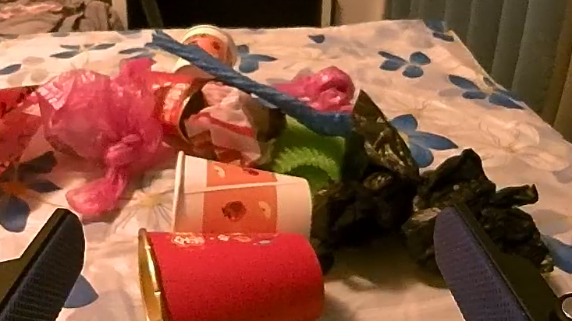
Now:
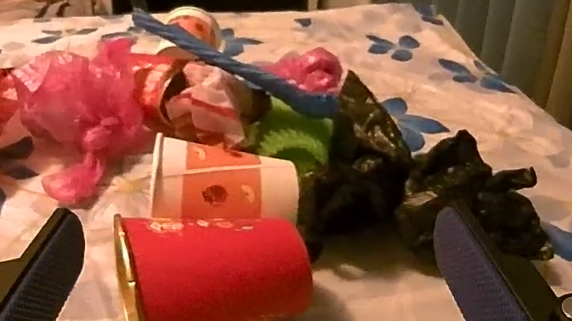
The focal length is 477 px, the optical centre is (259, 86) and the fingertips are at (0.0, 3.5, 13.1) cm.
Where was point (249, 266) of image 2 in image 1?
[265, 278]
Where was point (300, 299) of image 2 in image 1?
[313, 309]
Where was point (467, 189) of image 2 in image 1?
[472, 204]
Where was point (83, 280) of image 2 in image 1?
[104, 288]
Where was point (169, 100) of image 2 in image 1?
[188, 118]
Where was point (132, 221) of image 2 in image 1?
[156, 235]
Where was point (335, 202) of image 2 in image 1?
[346, 217]
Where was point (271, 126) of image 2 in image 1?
[286, 144]
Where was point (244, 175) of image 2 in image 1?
[261, 192]
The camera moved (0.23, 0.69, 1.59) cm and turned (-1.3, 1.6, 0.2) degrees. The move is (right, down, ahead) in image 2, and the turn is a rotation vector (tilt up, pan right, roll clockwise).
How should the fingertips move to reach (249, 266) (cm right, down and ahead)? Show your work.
In image 1: (265, 278)
Lens distortion: small
With the camera's turn undone = (265, 278) rotated by (1.3, -1.6, -0.2) degrees = (252, 266)
Parallax in x = 252 - 249 = 3 px, too small to triangulate
Depth by eye ≈ 20.1 cm
Right of the camera ≈ -0.4 cm
Down from the camera ≈ 8.0 cm
From the fingertips = (right, down, depth) - fingertips = (-0.4, 8.0, 20.1) - (0.0, 3.5, 13.1) = (-0.4, 4.5, 7.0) cm
Is that point where the fingertips would close? no
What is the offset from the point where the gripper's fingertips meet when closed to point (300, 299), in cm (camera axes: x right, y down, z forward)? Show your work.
In image 1: (313, 309)
Lens distortion: too large to triangulate
Depth by eye ≈ 21.0 cm
Right of the camera ≈ 2.0 cm
Down from the camera ≈ 10.1 cm
From the fingertips = (right, down, depth) - fingertips = (2.0, 10.1, 21.0) - (0.0, 3.5, 13.1) = (2.0, 6.6, 7.9) cm
Is that point where the fingertips would close? no
